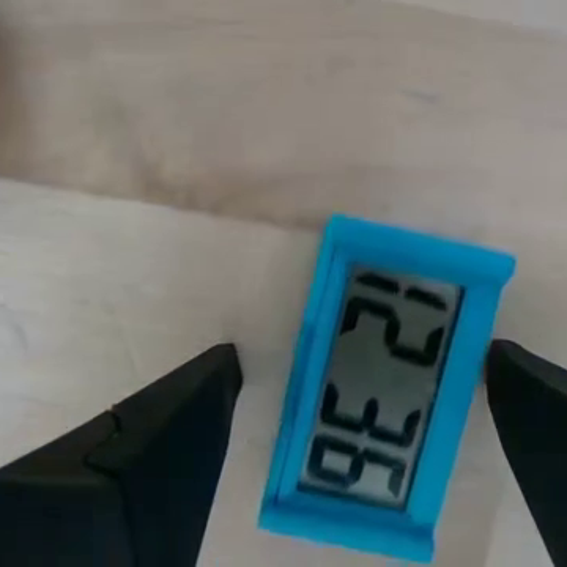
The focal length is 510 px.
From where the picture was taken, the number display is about 9.5 centimetres away.
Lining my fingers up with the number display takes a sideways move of 0.3 centimetres right.
